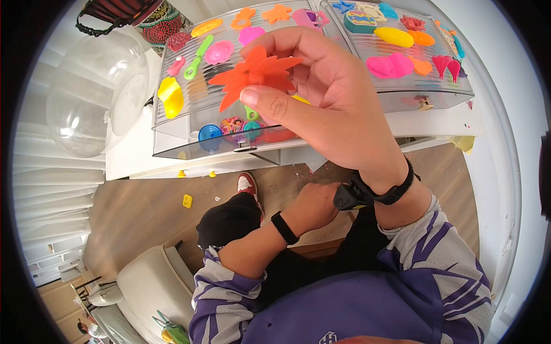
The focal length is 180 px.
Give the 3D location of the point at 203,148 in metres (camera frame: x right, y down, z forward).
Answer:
(-0.168, -0.058, 0.344)

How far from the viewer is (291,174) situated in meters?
1.017

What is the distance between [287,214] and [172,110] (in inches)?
11.33

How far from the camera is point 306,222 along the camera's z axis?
0.346 m

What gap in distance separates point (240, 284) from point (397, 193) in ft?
1.090

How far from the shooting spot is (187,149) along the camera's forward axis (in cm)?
35.5

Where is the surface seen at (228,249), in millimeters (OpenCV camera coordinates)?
(-121, 164, 354)

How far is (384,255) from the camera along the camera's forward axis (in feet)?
0.911

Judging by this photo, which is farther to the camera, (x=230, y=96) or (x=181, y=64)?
(x=181, y=64)

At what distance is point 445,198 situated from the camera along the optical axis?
0.965 metres

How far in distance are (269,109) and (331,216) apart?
305 millimetres

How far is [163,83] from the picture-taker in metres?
0.227

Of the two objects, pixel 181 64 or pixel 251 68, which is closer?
pixel 251 68

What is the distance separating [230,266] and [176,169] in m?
0.394

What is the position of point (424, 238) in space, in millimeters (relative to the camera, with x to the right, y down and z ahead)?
(230, 103, 207)

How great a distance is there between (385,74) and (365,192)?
0.179m

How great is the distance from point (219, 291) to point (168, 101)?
1.191ft

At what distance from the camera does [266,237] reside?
33.9 cm

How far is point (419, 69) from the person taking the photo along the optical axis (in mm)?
195

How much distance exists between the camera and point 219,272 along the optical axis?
1.018 ft
